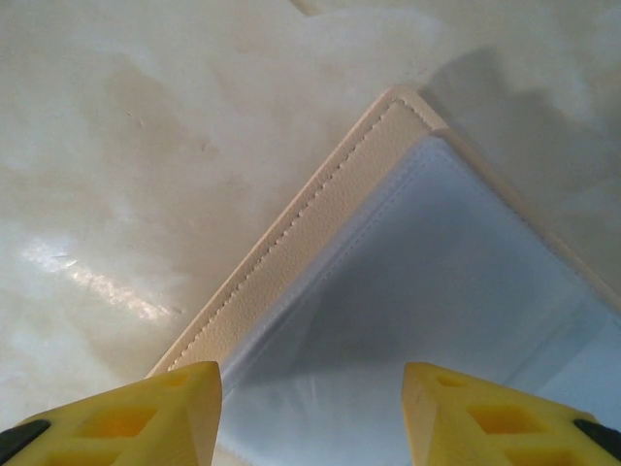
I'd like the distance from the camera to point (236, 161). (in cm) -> 9.6 cm
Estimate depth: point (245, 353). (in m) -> 0.103 m
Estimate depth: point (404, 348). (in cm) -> 10.5 cm
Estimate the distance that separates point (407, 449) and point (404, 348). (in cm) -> 3.1 cm
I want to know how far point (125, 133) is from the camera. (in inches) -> 3.7 in
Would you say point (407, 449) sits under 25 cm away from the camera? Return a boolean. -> true
